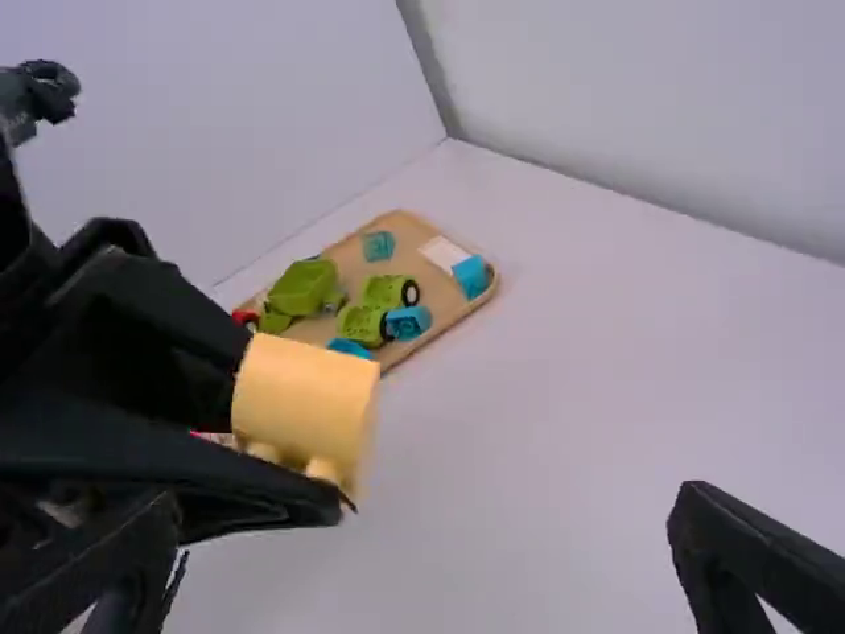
* **range to the pale yellow block seen at (306, 406) from gripper tips:** 1.6 inches
